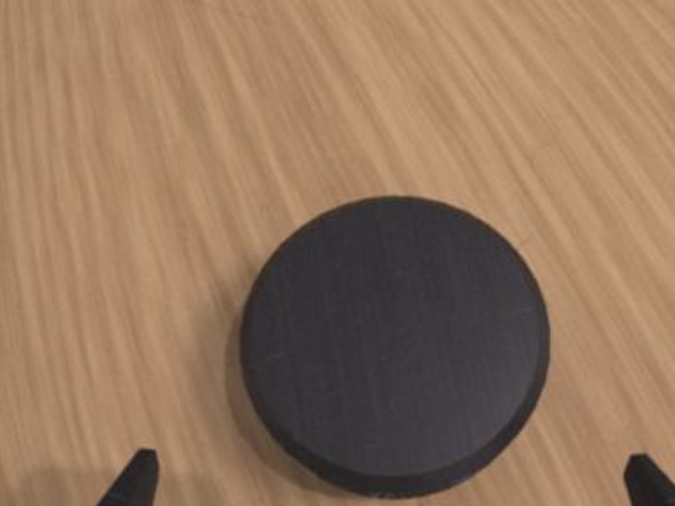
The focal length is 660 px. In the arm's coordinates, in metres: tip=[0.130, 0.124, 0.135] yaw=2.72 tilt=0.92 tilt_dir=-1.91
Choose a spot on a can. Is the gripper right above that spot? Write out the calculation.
Can: at (394, 346)
Spot straight below the gripper: (403, 502)
Gap right in the picture: about -0.002 m
Gap up in the picture: about 0.039 m
Picture right, in the arm's axes = (cos(yaw), sin(yaw)) = (cos(2.72), sin(2.72)) = (-0.912, 0.409)
Picture up, in the arm's axes = (-sin(yaw), cos(yaw)) = (-0.409, -0.912)
Move = gap right * picture right + gap up * picture up = -0.002 * (-0.912, 0.409) + 0.039 * (-0.409, -0.912) = (-0.014, -0.036) m
Target = tip + move = (0.130, 0.124) + (-0.014, -0.036) = (0.116, 0.088) m
Length of the move = sqrt((-0.014)^2 + (-0.036)^2) = 0.039 m
Lined up (within 0.02 m)? 0.039 >= 0.02, so no
